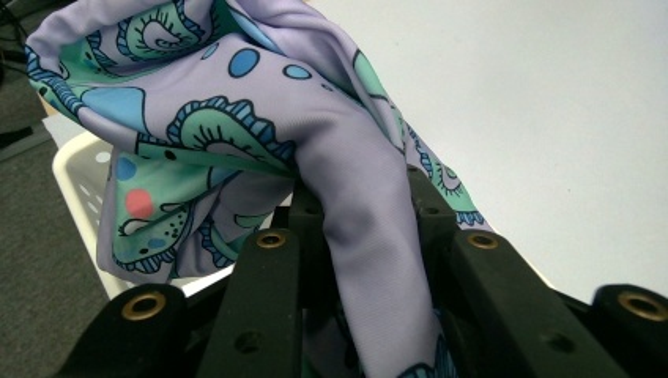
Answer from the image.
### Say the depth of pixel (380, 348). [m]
approximately 0.069 meters

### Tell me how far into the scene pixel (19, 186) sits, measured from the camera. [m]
approximately 0.972 meters

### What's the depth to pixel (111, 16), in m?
approximately 0.099 meters

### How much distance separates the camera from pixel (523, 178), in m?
approximately 0.281 meters

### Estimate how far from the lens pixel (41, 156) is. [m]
approximately 1.018 meters

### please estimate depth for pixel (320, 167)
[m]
approximately 0.088 meters

